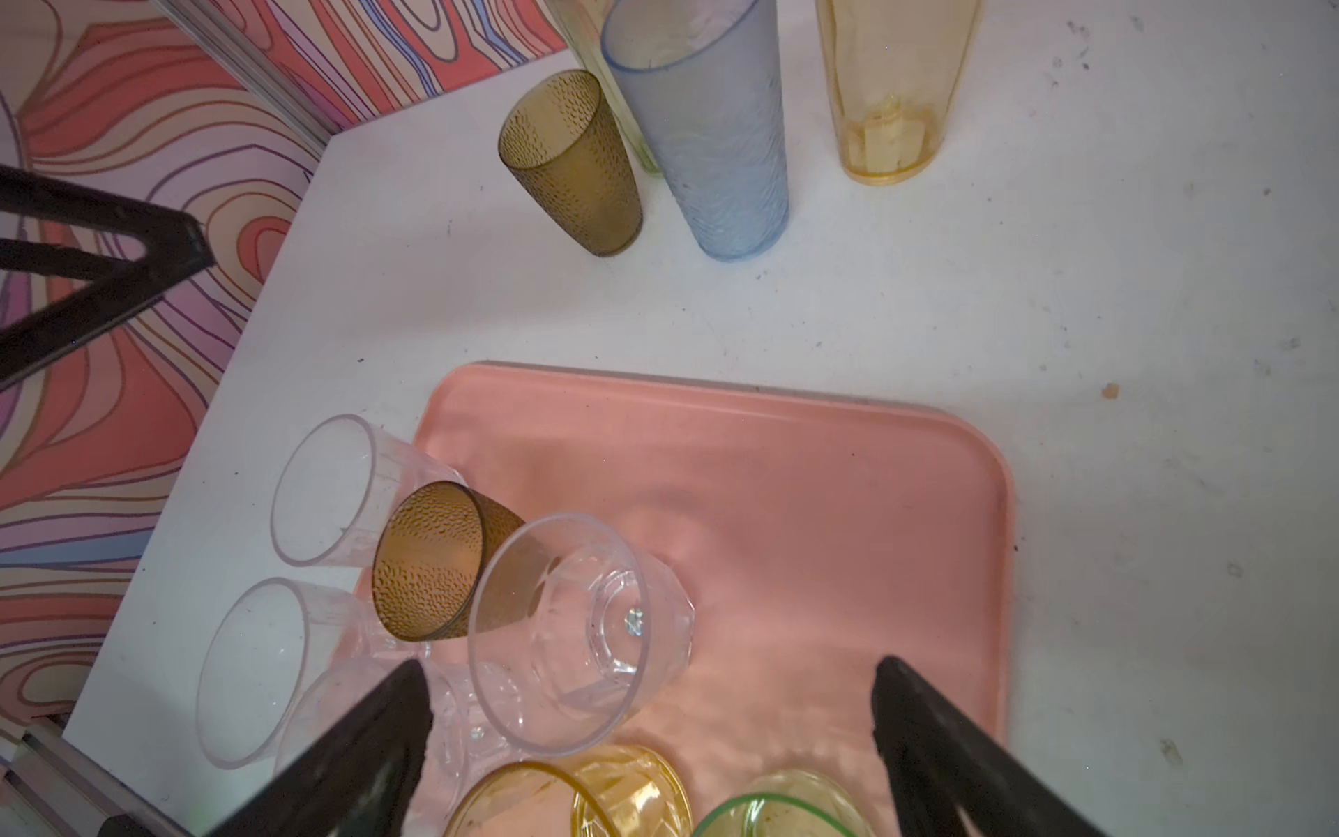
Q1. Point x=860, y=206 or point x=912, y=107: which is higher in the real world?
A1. point x=912, y=107

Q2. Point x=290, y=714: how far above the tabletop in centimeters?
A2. 9.3 cm

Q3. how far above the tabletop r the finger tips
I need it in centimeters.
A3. 16.7 cm

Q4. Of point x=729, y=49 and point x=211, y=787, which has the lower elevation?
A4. point x=211, y=787

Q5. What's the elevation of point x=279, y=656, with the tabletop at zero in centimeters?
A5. 9.0 cm

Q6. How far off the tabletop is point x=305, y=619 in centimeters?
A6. 9.2 cm

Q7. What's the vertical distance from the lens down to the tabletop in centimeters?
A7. 26.4 cm

